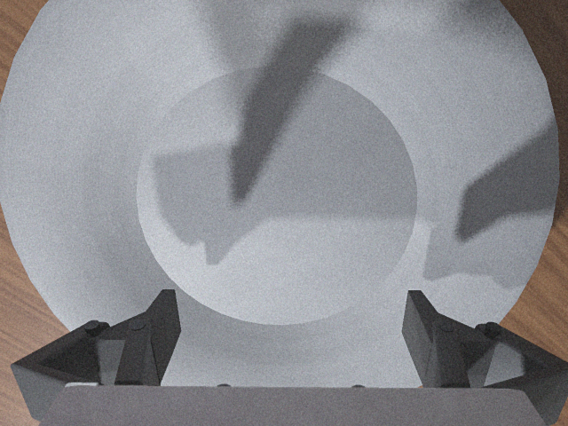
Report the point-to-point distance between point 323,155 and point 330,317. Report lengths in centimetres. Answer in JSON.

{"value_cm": 7.9}

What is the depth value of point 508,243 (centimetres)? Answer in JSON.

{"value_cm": 14.8}

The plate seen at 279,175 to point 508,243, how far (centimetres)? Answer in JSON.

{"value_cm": 9.3}

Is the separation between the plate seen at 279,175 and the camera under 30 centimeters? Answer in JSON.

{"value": true}

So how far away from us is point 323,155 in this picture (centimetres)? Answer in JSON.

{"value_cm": 14.9}

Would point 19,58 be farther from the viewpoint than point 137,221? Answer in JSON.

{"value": false}

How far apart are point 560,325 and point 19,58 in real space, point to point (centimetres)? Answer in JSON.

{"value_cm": 25.0}

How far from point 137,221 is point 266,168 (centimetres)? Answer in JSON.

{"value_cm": 6.1}

